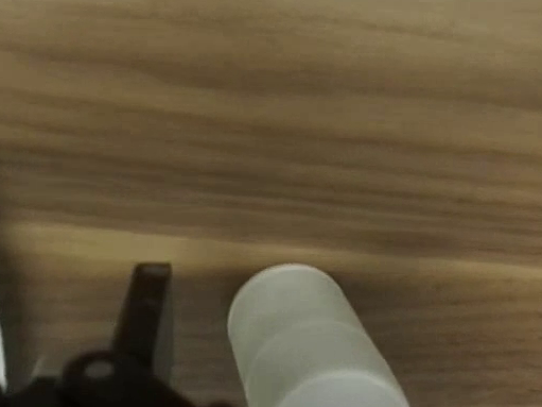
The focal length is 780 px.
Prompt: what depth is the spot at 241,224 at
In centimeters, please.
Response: 20.1 cm

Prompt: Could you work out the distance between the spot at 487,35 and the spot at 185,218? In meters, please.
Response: 0.088 m

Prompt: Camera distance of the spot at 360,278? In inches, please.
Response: 8.4 in

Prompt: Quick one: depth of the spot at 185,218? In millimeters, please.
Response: 198 mm

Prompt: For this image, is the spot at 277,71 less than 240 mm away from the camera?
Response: yes

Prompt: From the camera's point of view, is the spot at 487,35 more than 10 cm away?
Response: yes

